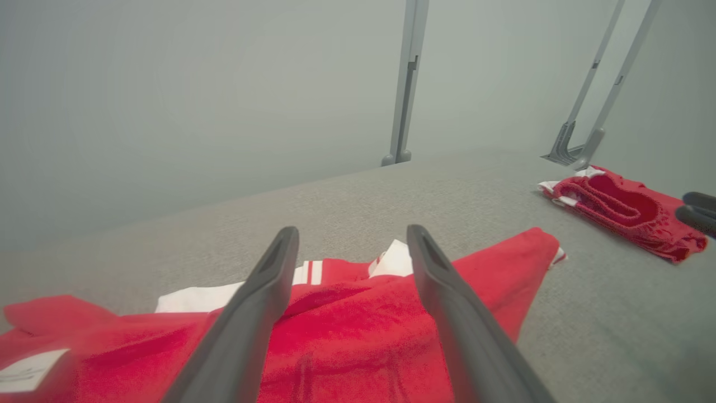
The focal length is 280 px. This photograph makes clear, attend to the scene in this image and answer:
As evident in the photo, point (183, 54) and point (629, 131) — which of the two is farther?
point (629, 131)

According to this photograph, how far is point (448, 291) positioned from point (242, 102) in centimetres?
59.1

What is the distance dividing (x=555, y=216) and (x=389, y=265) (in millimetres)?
256

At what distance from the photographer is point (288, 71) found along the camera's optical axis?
1.883 feet

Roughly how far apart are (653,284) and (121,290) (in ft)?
1.661

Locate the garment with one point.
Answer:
(347, 329)

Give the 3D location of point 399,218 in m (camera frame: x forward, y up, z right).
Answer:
(0.332, -0.028, 0.051)

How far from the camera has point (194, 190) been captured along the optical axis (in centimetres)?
60.4

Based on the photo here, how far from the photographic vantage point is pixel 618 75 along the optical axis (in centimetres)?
102.5

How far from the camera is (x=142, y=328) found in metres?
0.170

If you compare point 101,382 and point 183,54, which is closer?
point 101,382

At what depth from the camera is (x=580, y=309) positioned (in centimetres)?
23.7

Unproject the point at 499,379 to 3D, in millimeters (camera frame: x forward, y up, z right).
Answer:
(54, -37, 28)

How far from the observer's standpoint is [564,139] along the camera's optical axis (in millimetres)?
1267

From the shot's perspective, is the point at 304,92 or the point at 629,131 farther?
the point at 629,131

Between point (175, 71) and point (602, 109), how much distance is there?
4.929 ft

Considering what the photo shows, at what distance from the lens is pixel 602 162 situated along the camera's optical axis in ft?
3.598

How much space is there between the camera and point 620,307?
241 millimetres
